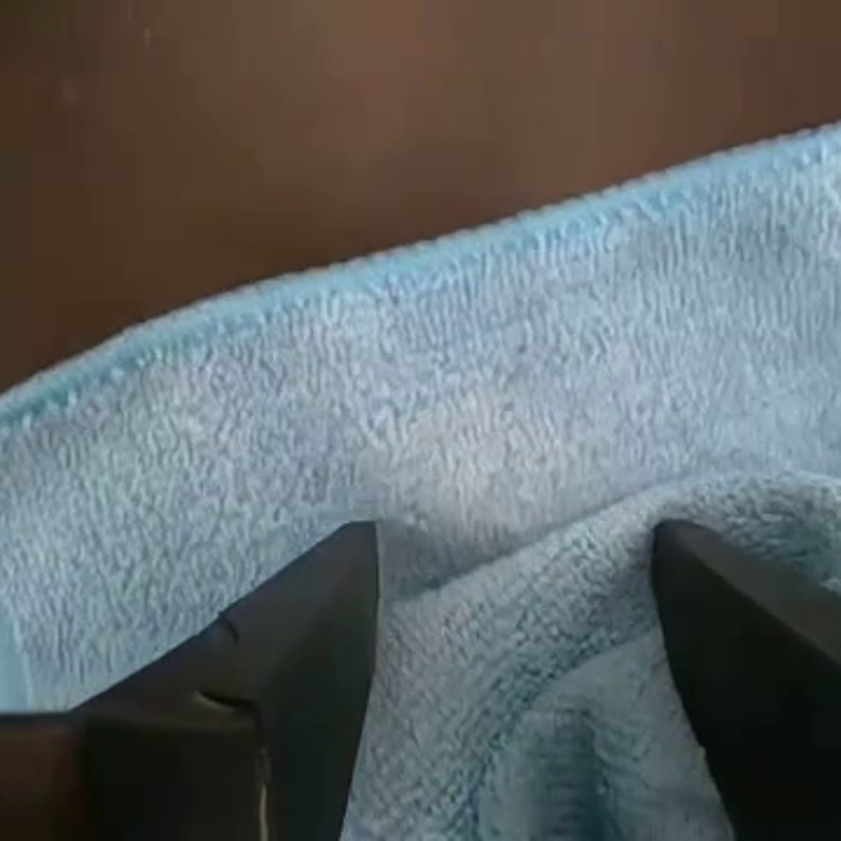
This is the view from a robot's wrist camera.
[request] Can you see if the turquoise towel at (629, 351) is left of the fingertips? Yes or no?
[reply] no
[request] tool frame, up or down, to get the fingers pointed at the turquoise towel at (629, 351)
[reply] It's up in the gripper's frame.
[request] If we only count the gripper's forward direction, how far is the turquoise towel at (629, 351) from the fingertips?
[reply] 12 mm more.
